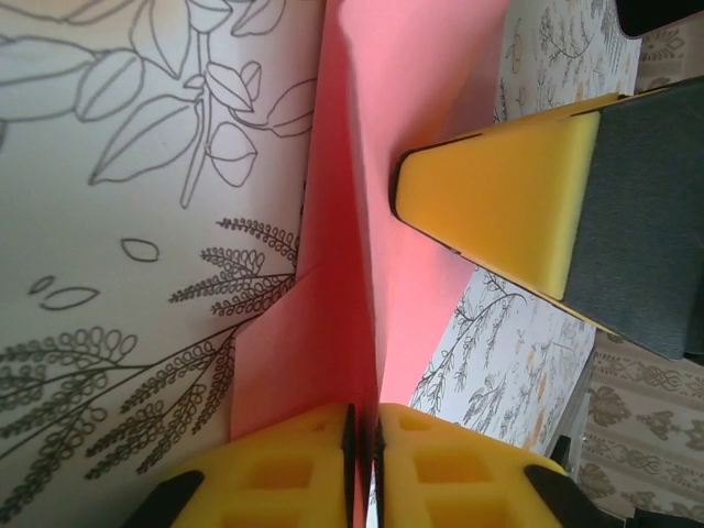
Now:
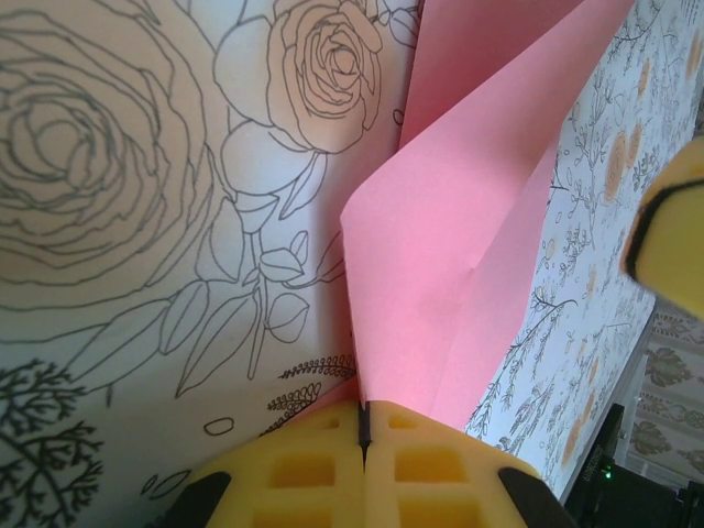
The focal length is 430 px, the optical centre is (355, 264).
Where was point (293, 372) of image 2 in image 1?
[233, 224]
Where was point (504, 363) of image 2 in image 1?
[457, 331]
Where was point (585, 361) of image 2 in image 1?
[534, 372]
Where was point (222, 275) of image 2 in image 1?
[161, 61]
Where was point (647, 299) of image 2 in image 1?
[587, 333]
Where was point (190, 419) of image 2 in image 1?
[105, 222]
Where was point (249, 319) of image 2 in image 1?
[188, 132]
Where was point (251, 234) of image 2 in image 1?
[198, 33]
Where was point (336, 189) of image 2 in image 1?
[293, 36]
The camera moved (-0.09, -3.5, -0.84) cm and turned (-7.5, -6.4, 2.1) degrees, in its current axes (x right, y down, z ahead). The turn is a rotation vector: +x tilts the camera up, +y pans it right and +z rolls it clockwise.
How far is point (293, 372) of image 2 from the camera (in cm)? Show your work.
In image 1: (233, 224)
Lens distortion: small
Corrected for the turn = (233, 224) rotated by (7.5, 6.4, -2.1) degrees = (279, 172)
Shift in y = 172 − 372 = -200 px
Pixels from centre = 172 − 264 = -92 px
Depth = (focal length × move down − pixels from centre × move ahead) ÷ shift = (430 × (-3.5) − (-92) × (-0.84)) ÷ (-200) = (-1505 − 77.28) ÷ (-200) = -1582.28 ÷ (-200) = 7.9 cm
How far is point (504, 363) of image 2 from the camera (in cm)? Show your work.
In image 1: (457, 331)
Lens distortion: small
Corrected for the turn = (457, 331) rotated by (7.5, 6.4, -2.1) degrees = (509, 271)
Shift in y = 271 − 363 = -92 px
Pixels from centre = 271 − 264 = 7 px
Depth = (focal length × move down − pixels from centre × move ahead) ÷ shift = (430 × (-3.5) − 7 × (-0.84)) ÷ (-92) = (-1505 − (-5.88)) ÷ (-92) = -1499.12 ÷ (-92) = 16.3 cm
